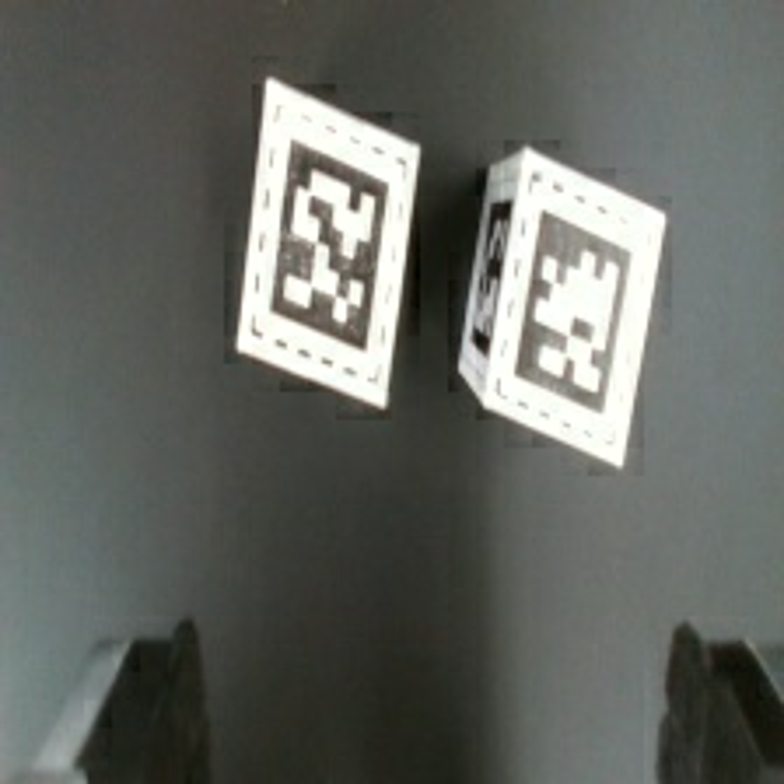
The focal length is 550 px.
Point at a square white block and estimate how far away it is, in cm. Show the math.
Pixel: (334, 190)
Edges: (250, 233), (403, 253)
Apparent span = sqrt((403 - 250)**2 + (253 - 233)**2) = 154 px
Actual span ~ 3.0 cm
Distance from the camera = focal length * actual span / apparent span = 550 * 3.0 / 154 = 10.7 cm
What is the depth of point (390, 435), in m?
0.146
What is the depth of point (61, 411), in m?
0.139
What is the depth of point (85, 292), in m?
0.137
